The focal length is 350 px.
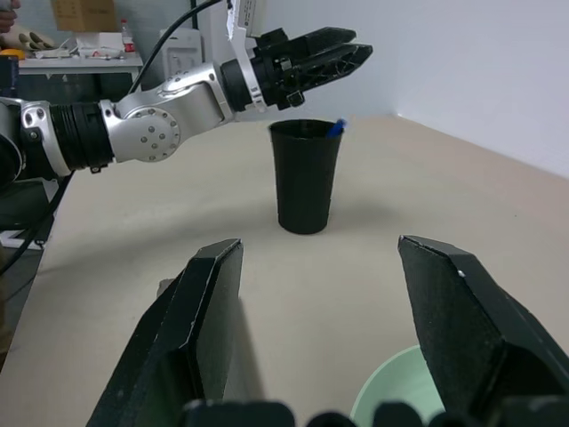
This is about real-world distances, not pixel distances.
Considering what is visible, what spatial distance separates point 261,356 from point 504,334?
21.5cm

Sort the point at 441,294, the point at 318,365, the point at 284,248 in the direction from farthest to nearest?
the point at 284,248 → the point at 318,365 → the point at 441,294

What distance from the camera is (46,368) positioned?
23.7 centimetres

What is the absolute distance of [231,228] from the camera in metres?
0.401

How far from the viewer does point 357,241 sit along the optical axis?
0.392 metres

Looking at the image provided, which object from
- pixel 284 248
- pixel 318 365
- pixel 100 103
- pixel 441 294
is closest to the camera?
pixel 441 294

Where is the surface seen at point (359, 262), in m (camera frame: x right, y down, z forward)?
(0.082, 0.050, 0.359)

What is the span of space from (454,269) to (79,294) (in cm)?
31.6

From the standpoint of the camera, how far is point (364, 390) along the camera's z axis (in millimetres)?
213

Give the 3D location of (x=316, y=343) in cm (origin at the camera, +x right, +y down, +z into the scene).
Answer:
(2.8, 10.0, 26.8)

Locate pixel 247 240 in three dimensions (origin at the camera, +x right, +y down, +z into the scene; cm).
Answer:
(-3.5, 2.9, 38.1)

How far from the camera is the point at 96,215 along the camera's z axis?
0.412 metres

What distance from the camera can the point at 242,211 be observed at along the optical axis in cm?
43.4

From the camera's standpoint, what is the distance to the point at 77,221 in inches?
15.67

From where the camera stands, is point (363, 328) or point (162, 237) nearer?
point (363, 328)

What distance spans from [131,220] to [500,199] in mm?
507

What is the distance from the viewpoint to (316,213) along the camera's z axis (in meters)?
0.393

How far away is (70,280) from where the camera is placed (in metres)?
0.314

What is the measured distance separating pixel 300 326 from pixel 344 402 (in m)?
0.070

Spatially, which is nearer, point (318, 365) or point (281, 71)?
point (318, 365)

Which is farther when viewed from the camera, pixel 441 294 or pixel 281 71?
pixel 281 71

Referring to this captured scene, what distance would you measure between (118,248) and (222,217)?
12.0cm

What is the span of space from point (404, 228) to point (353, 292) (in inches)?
5.55
